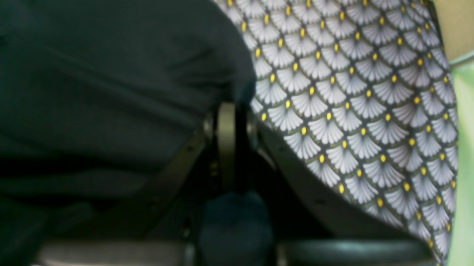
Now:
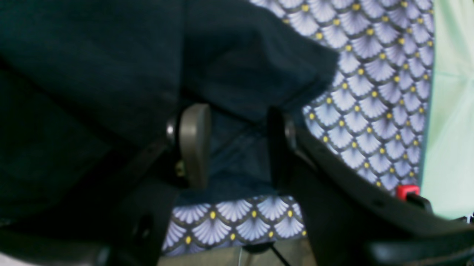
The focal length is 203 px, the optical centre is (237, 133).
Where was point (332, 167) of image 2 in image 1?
on the gripper
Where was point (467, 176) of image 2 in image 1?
out of view
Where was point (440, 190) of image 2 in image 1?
out of view
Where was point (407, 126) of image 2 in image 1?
out of view
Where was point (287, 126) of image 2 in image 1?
on the gripper
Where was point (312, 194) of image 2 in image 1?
on the gripper
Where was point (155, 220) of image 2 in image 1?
on the gripper
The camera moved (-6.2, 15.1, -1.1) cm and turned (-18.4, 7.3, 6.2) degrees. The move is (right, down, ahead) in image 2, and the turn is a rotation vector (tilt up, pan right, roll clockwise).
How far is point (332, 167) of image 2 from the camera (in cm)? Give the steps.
In image 1: it moves with the camera, so can't triangulate
Depth by eye ~ 6.8 cm
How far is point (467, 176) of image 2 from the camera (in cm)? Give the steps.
In image 1: out of view, so can't triangulate
Depth by eye ~ 31.1 cm
